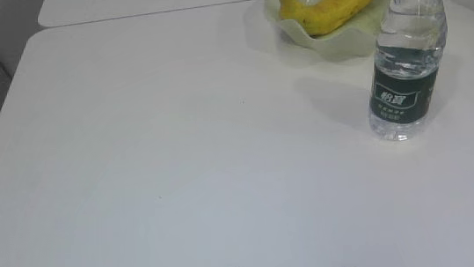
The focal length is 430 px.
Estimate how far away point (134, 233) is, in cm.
40.6
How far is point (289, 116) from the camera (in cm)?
49.0
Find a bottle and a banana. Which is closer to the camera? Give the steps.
Bottle: at (411, 40), depth ≈ 36.7 cm
Banana: at (321, 18), depth ≈ 55.3 cm
Depths: 36.7 < 55.3
Closer to the camera: bottle
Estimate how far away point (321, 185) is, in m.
0.42
